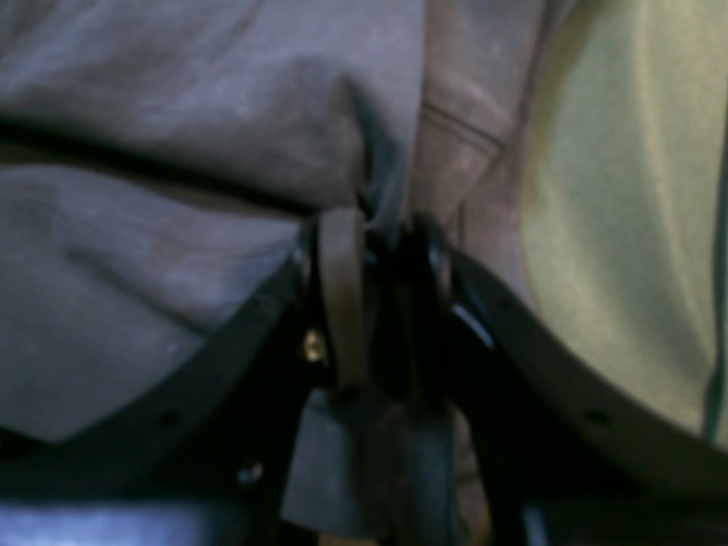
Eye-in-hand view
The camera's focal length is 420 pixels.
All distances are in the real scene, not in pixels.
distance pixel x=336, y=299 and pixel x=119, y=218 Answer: approx. 7.9 centimeters
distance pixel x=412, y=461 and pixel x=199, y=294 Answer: approx. 7.5 centimeters
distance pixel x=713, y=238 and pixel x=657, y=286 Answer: approx. 2.2 centimeters
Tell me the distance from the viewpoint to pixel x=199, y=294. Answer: approx. 12.1 centimeters
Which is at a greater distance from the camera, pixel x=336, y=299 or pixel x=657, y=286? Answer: pixel x=657, y=286
